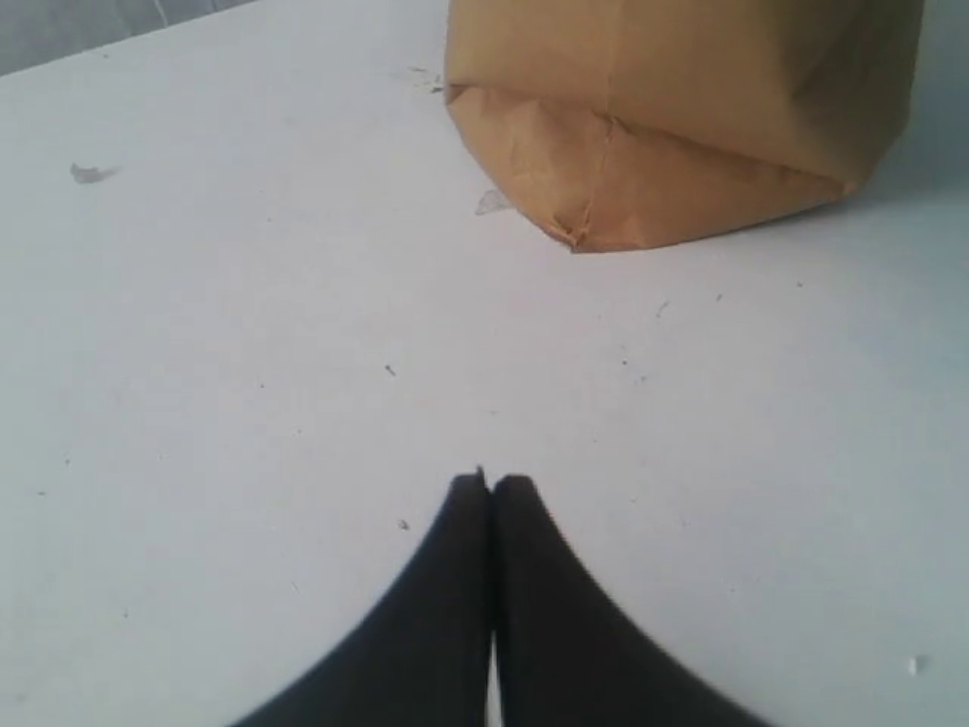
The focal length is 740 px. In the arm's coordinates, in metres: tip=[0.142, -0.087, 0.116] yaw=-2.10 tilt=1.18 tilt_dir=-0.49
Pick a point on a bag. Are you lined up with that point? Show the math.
Bag: pixel (638, 124)
Going straight down, the gripper lands: below the picture
Gap right in the picture ≈ 0.061 m
Gap up in the picture ≈ 0.231 m
Picture right, in the arm's axes = (cos(yaw), sin(yaw)) = (cos(-2.10), sin(-2.10)) = (-0.505, -0.863)
Picture up, in the arm's axes = (-sin(yaw), cos(yaw)) = (0.863, -0.505)
Move = gap right × picture right + gap up × picture up = 0.061 × (-0.505, -0.863) + 0.231 × (0.863, -0.505) = (0.169, -0.169) m
New position = tip + move = (0.142, -0.087) + (0.169, -0.169) = (0.311, -0.256) m
Length of the move = √(0.169² + (-0.169)²) = 0.239 m
Lined up (within 0.02 m)? 0.239 ≥ 0.02, so no
